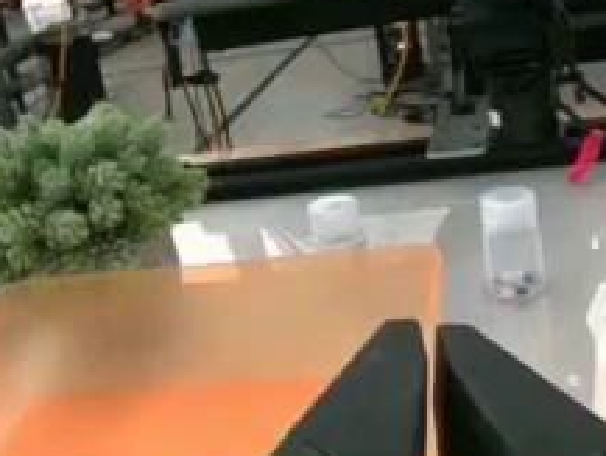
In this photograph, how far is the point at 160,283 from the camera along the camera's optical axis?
1.563ft

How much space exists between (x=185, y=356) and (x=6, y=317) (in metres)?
0.10

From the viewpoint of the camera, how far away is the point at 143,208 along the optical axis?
522mm

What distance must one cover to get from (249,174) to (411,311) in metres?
0.36

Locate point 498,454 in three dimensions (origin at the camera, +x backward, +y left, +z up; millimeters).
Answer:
(-75, -16, -19)

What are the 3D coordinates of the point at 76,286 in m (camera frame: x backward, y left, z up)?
(-0.488, 0.119, -0.031)

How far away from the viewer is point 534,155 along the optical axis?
0.70m

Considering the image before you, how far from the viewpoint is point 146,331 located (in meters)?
0.49

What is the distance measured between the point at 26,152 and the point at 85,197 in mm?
39

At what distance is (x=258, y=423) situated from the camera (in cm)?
43.3

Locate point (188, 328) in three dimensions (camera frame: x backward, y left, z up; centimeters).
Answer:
(-48.1, 6.0, -5.2)

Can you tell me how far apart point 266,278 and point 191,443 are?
8.9cm

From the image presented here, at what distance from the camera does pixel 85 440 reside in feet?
1.45

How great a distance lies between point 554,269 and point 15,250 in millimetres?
297

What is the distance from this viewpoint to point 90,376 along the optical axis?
1.627ft

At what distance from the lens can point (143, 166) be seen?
1.737 ft

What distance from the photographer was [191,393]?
1.559 feet

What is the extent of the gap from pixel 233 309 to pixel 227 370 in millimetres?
34
